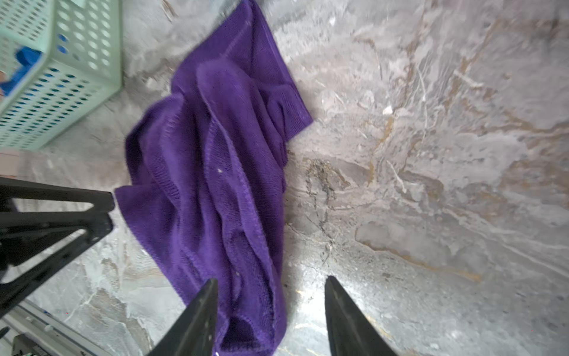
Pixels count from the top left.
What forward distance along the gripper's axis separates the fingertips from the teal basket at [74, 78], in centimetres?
22 centimetres.

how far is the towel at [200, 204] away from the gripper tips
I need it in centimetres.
9 centimetres.

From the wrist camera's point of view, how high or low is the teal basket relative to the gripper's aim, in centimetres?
8 centimetres up.

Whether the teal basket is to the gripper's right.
No.

